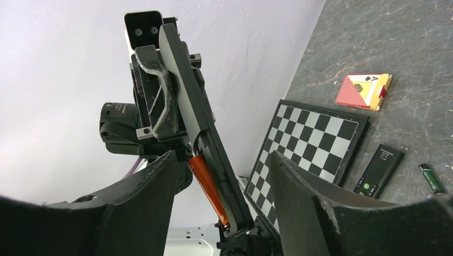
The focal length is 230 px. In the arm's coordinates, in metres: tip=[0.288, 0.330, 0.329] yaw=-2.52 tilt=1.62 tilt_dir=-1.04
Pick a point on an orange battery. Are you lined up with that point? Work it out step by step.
Orange battery: at (197, 162)
Spot straight below the gripper: right of the picture
Offset right in the picture ≈ -0.001 m
Offset up in the picture ≈ -0.012 m
Picture right, in the arm's axes = (cos(yaw), sin(yaw)) = (cos(-2.52), sin(-2.52)) = (-0.813, -0.582)
Picture up, in the arm's axes = (-sin(yaw), cos(yaw)) = (0.582, -0.813)
Move = offset right × picture right + offset up × picture up = -0.001 × (-0.813, -0.582) + (-0.012) × (0.582, -0.813) = (-0.006, 0.010) m
Goal = tip + move = (0.288, 0.330) + (-0.006, 0.010) = (0.282, 0.340) m
Distance to move = √((-0.006)² + 0.010²) = 0.012 m
Lined up (within 0.02 m)? 0.012 < 0.02, so yes
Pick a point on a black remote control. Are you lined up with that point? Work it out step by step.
Black remote control: at (387, 157)
Spot straight below the gripper: right of the picture
Offset right in the picture ≈ -0.032 m
Offset up in the picture ≈ 0.125 m
Picture right, in the arm's axes = (cos(yaw), sin(yaw)) = (cos(-2.52), sin(-2.52)) = (-0.813, -0.582)
Picture up, in the arm's axes = (-sin(yaw), cos(yaw)) = (0.582, -0.813)
Move = offset right × picture right + offset up × picture up = -0.032 × (-0.813, -0.582) + 0.125 × (0.582, -0.813) = (0.099, -0.083) m
Goal = tip + move = (0.288, 0.330) + (0.099, -0.083) = (0.387, 0.247) m
Distance to move = √(0.099² + (-0.083)²) = 0.129 m
Lined up (within 0.02 m)? 0.129 ≥ 0.02, so no
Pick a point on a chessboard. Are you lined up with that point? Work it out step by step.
Chessboard: at (315, 134)
Spot straight below the gripper: right of the picture
Offset right in the picture ≈ -0.132 m
Offset up in the picture ≈ 0.255 m
Picture right, in the arm's axes = (cos(yaw), sin(yaw)) = (cos(-2.52), sin(-2.52)) = (-0.813, -0.582)
Picture up, in the arm's axes = (-sin(yaw), cos(yaw)) = (0.582, -0.813)
Move = offset right × picture right + offset up × picture up = -0.132 × (-0.813, -0.582) + 0.255 × (0.582, -0.813) = (0.256, -0.130) m
Goal = tip + move = (0.288, 0.330) + (0.256, -0.130) = (0.544, 0.200) m
Distance to move = √(0.256² + (-0.130)²) = 0.287 m
Lined up (within 0.02 m)? 0.287 ≥ 0.02, so no
